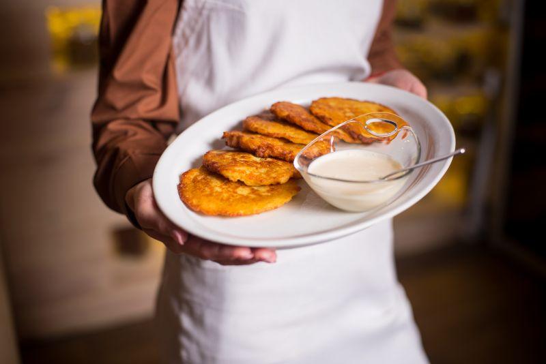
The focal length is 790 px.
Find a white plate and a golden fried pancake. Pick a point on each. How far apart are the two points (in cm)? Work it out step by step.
White plate: pixel (306, 203), depth ≈ 83.4 cm
Golden fried pancake: pixel (230, 194), depth ≈ 84.6 cm
Difference in the image plane ≈ 8.2 cm
Depth difference = 84.6 - 83.4 = 1.2 cm
Distance = √(difference in the image plane² + depth difference²) = √(8.2² + 1.2²) = 8.3 cm
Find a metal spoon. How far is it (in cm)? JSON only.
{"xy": [426, 163], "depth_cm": 79.1}
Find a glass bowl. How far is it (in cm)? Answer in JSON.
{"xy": [360, 161], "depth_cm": 84.4}
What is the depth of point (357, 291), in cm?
106.1
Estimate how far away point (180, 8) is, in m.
0.95
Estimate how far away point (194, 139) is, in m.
0.91
